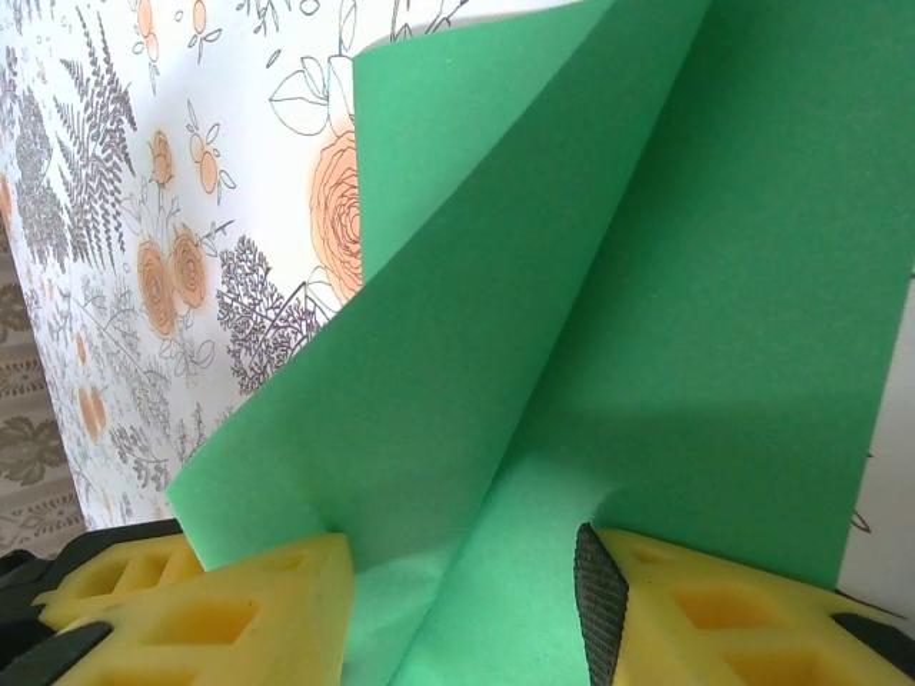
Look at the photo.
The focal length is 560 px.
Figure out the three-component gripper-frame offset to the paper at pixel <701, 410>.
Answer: right: 3.1 cm, then up: 3.1 cm, then back: 0.5 cm
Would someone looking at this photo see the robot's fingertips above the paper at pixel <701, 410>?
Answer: no
